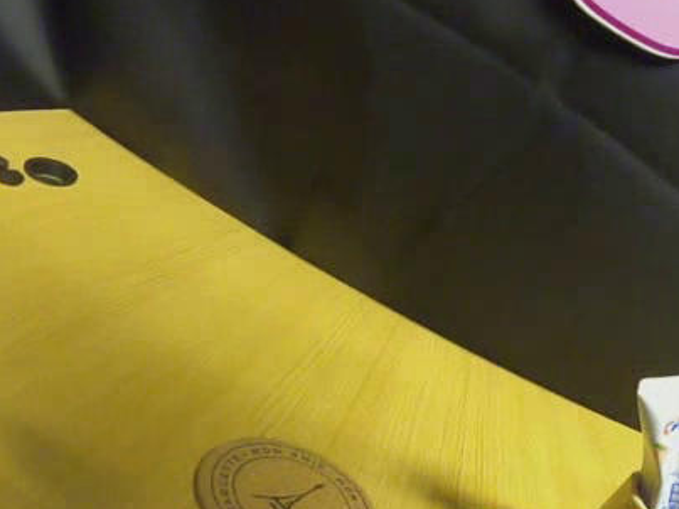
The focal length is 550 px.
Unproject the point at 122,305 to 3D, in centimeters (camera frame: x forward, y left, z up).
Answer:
(32.5, 14.3, -3.2)

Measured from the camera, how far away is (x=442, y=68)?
389mm

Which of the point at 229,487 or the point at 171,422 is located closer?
the point at 229,487

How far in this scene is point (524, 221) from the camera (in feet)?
1.375

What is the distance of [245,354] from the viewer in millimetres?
346

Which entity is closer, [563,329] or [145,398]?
[145,398]

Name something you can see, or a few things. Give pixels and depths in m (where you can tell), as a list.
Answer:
- toothpaste tube [678, 445]: 0.184 m
- round coaster [287, 504]: 0.238 m
- wooden desktop [56, 341]

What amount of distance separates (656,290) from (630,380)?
118 millimetres

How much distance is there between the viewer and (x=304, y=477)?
26.1 centimetres

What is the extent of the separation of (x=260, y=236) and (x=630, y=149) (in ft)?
1.127

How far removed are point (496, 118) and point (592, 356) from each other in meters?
0.266

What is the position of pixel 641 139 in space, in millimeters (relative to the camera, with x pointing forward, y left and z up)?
(353, -220, 105)

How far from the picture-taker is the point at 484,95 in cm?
38.6

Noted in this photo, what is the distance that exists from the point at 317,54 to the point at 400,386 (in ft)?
0.995

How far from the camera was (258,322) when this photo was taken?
1.280 feet

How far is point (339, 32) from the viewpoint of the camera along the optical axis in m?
0.406

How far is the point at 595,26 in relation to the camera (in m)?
0.331

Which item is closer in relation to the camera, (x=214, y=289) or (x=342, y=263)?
(x=214, y=289)
